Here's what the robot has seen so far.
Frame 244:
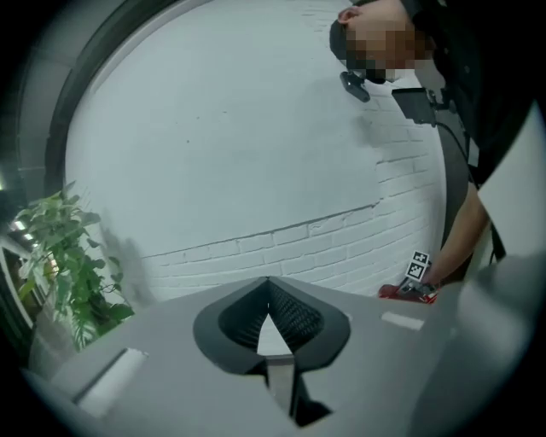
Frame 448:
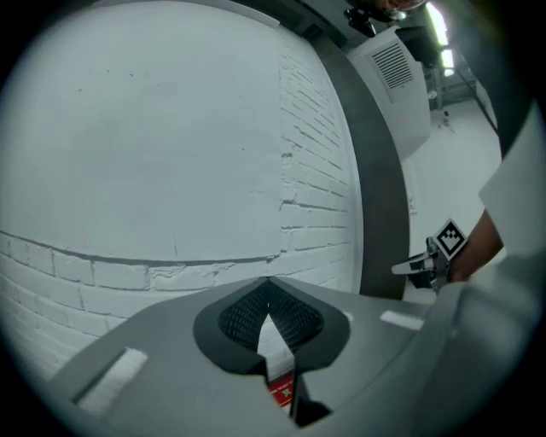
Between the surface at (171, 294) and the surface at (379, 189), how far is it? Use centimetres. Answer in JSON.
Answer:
{"answer_cm": 78.8}
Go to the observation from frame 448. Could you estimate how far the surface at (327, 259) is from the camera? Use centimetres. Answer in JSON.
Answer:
{"answer_cm": 39.4}
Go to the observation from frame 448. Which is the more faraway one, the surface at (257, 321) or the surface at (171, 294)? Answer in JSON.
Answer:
{"answer": "surface at (171, 294)"}
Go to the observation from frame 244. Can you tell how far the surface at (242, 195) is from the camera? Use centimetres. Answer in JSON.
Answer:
{"answer_cm": 39.7}
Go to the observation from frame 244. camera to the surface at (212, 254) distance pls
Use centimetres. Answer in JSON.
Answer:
{"answer_cm": 45.0}
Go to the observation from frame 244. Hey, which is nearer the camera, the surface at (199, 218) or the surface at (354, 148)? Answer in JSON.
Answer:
{"answer": "surface at (354, 148)"}
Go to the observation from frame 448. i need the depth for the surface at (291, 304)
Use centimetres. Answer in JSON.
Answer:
{"answer_cm": 7.6}
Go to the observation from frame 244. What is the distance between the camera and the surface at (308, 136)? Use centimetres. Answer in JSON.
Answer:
{"answer_cm": 34.9}
